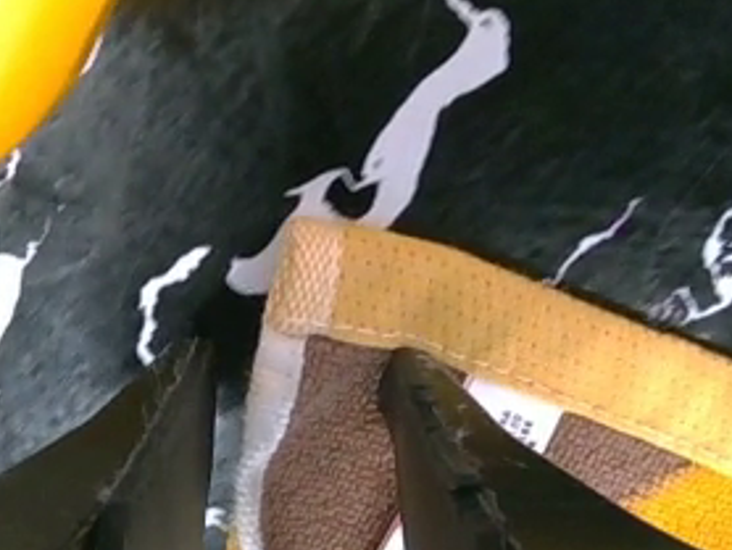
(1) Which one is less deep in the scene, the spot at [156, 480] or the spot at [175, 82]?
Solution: The spot at [156, 480]
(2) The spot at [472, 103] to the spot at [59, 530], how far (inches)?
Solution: ~3.3 inches
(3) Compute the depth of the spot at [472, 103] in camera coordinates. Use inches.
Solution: ~5.5 inches
